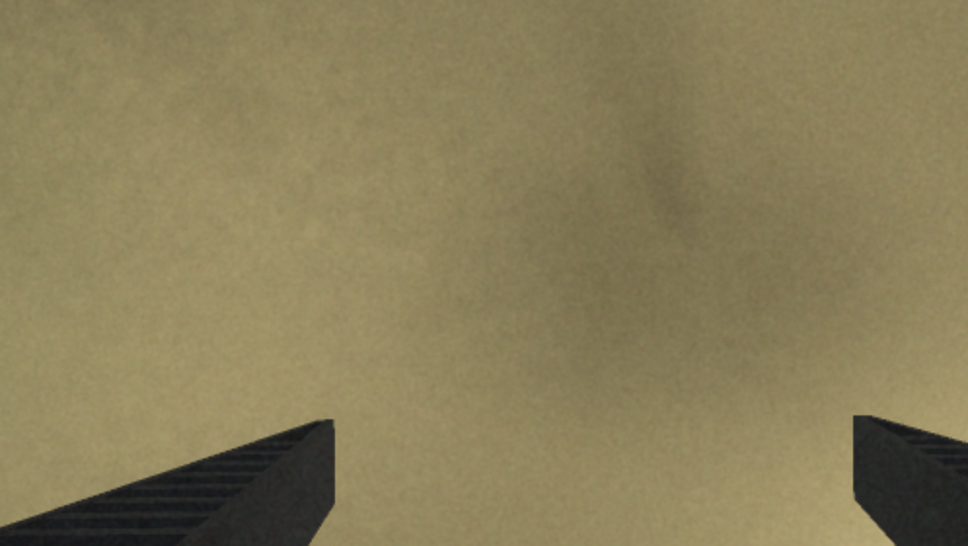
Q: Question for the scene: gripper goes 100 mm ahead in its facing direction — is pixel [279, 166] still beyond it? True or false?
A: false
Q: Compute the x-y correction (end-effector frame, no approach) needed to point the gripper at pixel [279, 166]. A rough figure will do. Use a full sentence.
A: Centering the claw on pixel [279, 166] means moving it 86 mm to the left and 58 mm up.
